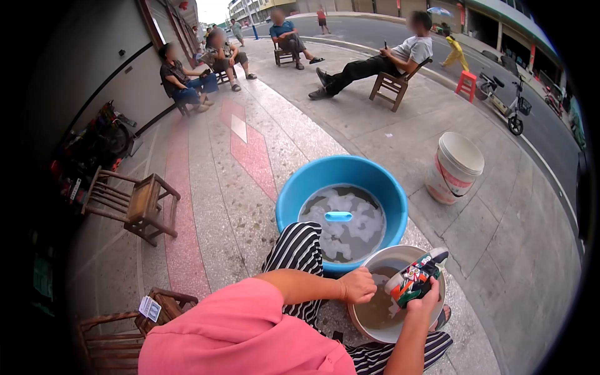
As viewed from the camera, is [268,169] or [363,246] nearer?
[363,246]

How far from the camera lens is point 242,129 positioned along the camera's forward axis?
1.58 meters

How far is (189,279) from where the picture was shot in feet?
2.92

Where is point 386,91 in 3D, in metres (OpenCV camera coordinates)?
(1.013, -1.213, 1.815)

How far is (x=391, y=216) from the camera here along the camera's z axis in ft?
2.63

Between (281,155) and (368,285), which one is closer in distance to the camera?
(368,285)

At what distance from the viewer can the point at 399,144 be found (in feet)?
4.07

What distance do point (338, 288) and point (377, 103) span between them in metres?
1.84

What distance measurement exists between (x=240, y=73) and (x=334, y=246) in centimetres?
304.9

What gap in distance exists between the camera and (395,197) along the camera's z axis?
0.77m

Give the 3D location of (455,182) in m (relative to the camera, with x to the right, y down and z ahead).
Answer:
(0.798, -0.068, 0.744)

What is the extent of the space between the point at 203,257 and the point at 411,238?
3.647 ft

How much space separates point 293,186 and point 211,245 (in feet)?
1.96

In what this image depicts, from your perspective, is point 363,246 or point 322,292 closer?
point 322,292

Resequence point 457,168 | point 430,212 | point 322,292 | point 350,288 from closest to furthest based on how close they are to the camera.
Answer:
point 322,292 → point 350,288 → point 457,168 → point 430,212

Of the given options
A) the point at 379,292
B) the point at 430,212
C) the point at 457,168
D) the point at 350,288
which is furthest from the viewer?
the point at 430,212

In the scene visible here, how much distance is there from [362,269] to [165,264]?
3.837 feet

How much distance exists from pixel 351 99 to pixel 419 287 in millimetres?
1830

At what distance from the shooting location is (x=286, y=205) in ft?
2.77

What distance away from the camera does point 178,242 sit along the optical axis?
1.04 m

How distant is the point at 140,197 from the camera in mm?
916

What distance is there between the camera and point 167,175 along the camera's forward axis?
145.8 centimetres

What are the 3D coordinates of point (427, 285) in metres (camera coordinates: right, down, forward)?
(0.313, 0.221, 0.357)
